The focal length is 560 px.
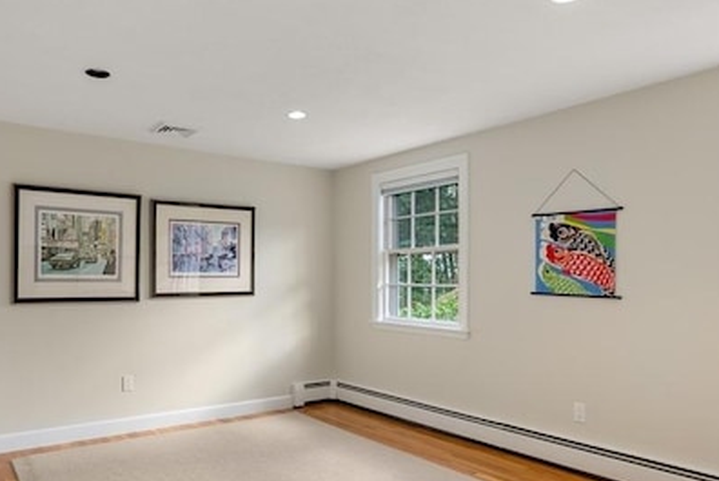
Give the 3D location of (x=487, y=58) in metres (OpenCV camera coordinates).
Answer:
(0.64, -0.93, 3.14)

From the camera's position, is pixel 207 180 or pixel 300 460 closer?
pixel 300 460

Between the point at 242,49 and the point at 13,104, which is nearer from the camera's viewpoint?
the point at 242,49

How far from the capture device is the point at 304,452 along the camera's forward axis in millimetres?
3889

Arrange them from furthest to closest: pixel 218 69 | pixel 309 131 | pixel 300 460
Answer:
pixel 309 131 → pixel 300 460 → pixel 218 69

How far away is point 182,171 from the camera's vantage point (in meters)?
4.74

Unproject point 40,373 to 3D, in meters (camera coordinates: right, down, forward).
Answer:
(-2.37, 0.98, 3.84)

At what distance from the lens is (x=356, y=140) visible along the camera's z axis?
4.72 meters

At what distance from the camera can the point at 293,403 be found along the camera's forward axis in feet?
17.5

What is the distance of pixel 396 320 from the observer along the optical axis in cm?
525

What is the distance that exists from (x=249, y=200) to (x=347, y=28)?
2732 millimetres

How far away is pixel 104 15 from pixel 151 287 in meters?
2.53

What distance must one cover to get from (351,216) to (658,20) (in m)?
3.26

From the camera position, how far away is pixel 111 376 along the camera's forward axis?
4190 mm

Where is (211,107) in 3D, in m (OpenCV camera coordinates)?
(-0.99, -0.87, 3.73)

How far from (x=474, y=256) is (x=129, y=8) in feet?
10.0

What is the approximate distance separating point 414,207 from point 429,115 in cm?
125

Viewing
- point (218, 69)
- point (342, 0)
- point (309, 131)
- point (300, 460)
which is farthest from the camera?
point (309, 131)

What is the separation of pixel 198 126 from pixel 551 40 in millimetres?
2402

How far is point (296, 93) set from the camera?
3.52 metres

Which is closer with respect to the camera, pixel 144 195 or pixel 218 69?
pixel 218 69

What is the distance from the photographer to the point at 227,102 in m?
3.64

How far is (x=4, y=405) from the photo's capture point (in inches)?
144
